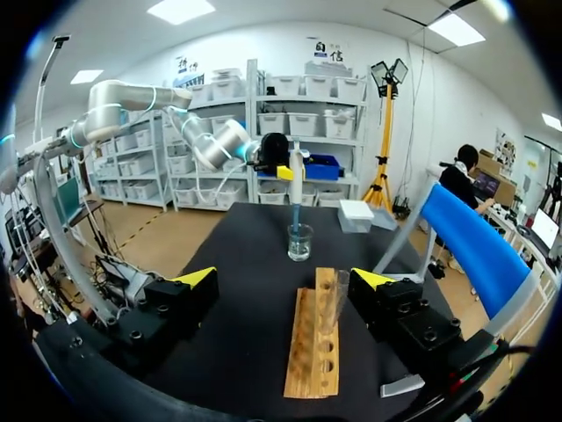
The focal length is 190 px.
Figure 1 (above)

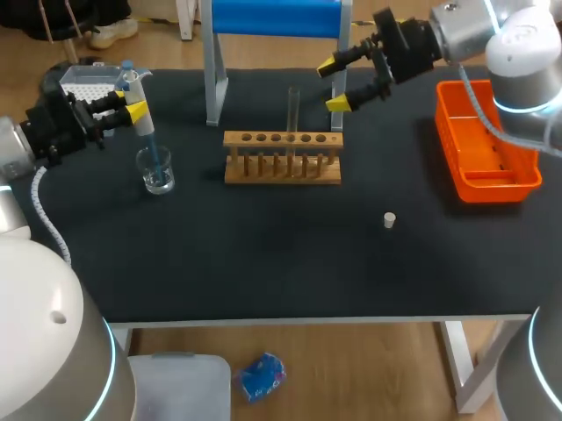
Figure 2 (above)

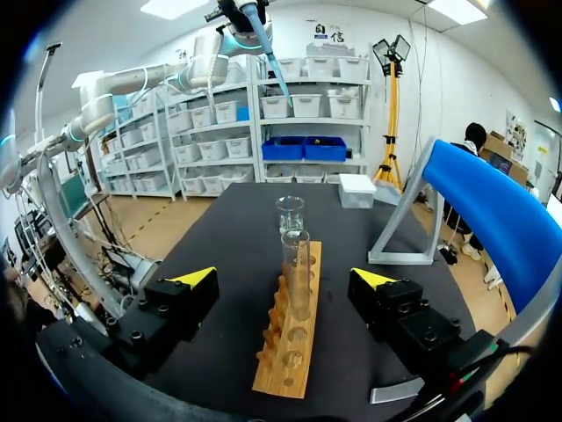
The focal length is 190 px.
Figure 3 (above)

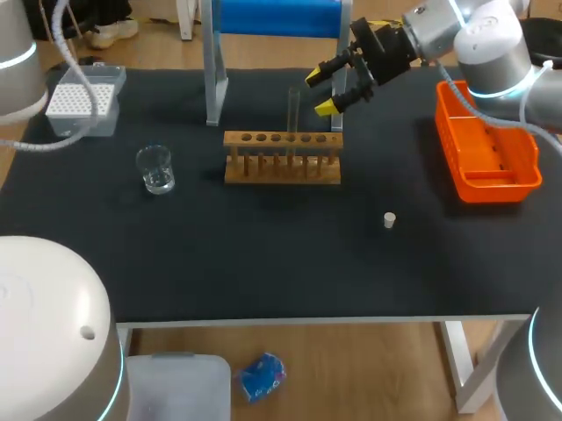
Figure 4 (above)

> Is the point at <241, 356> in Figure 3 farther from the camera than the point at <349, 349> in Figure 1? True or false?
false
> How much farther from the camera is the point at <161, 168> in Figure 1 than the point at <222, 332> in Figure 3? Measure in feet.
6.6 ft
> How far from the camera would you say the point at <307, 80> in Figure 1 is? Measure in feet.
5.0 ft
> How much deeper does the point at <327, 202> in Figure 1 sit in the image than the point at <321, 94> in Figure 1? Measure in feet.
1.4 ft
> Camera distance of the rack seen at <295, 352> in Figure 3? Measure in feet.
0.5 ft
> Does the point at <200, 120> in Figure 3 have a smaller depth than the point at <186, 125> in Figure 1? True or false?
false
